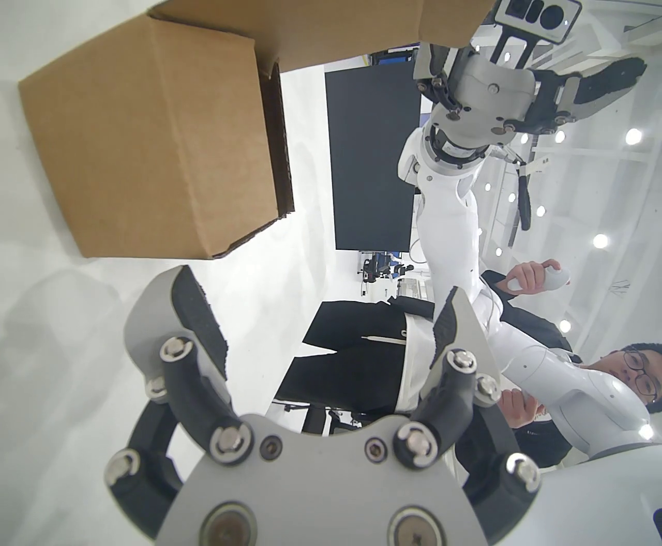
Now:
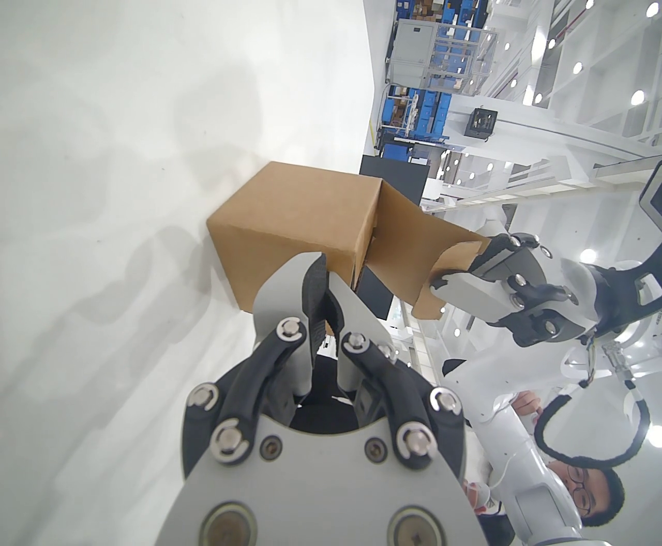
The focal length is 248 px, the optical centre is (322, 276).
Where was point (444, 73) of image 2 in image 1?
out of view
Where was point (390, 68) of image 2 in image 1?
out of view
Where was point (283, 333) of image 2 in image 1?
moved
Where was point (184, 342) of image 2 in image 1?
[52, 299]
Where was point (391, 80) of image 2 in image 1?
out of view
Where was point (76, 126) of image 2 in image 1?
out of view
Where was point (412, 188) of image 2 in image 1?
[408, 92]
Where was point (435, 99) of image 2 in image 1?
out of view
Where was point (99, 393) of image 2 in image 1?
out of view
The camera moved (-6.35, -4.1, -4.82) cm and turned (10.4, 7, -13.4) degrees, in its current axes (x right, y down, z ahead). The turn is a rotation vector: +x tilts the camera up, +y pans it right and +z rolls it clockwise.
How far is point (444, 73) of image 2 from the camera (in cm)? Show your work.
In image 1: out of view, so can't triangulate
Depth by eye ~ 460.5 cm
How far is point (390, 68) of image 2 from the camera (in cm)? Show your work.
In image 1: out of view, so can't triangulate
Depth by eye ~ 469.9 cm
